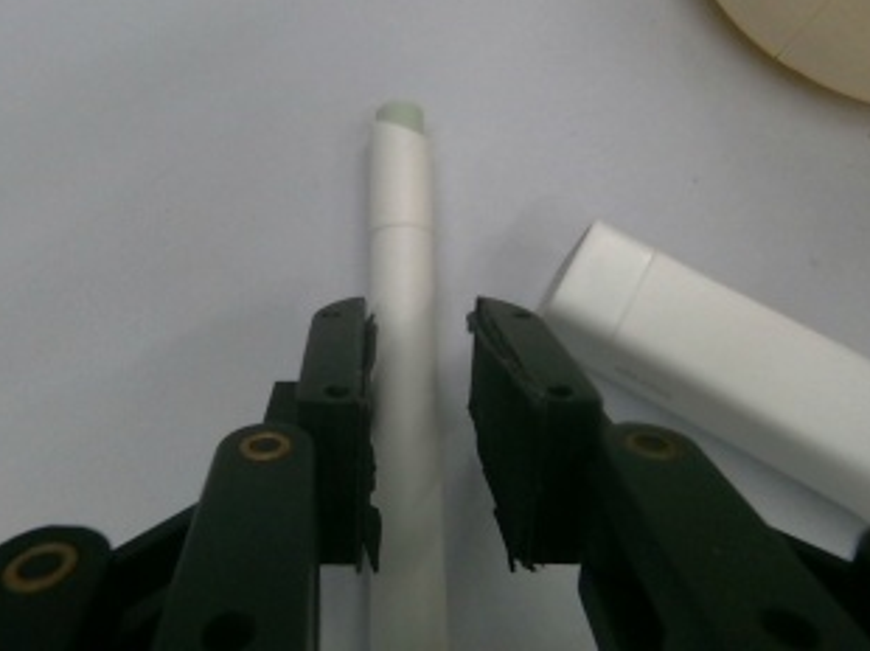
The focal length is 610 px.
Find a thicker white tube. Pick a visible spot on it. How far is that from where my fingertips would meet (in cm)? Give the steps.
Where the fingertips would meet: at (408, 354), depth ≈ 11.4 cm
Thicker white tube: at (733, 366), depth ≈ 9.8 cm
Ahead = object depth − fingertip depth = 9.8 − 11.4 = -1.6 cm
Right of the fingertips ≈ 5.1 cm
Down from the fingertips ≈ 0.1 cm
Distance = √(ahead² + right² + down²) = √((-1.6)² + 5.1² + 0.1²) = 5.3 cm
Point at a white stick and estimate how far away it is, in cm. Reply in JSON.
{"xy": [408, 601], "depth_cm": 8.3}
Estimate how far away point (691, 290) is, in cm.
10.2
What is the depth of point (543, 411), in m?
0.070
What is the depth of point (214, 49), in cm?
14.0
